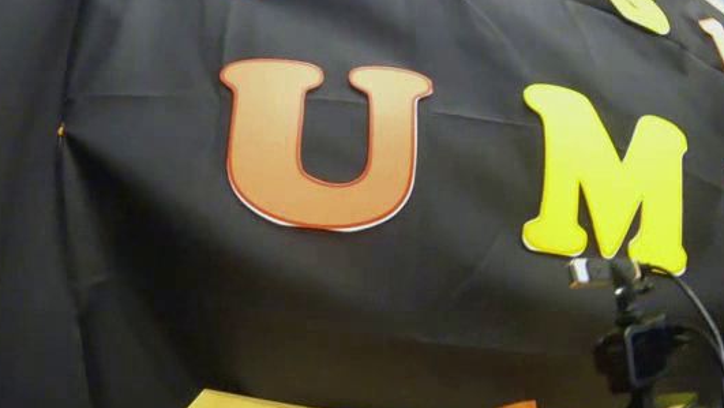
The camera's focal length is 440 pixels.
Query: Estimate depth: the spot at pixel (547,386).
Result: I'd estimate 63.9 centimetres.
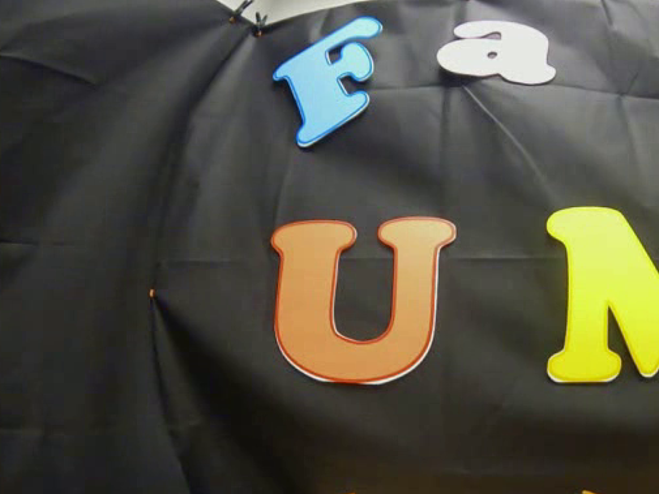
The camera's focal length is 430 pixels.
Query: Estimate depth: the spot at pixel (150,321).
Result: I'd estimate 79.5 centimetres.
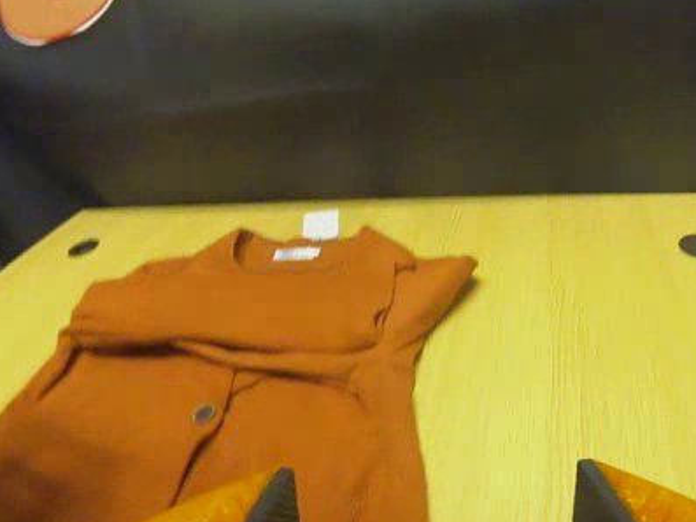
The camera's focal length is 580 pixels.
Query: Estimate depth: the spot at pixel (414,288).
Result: I'd estimate 50.4 centimetres.
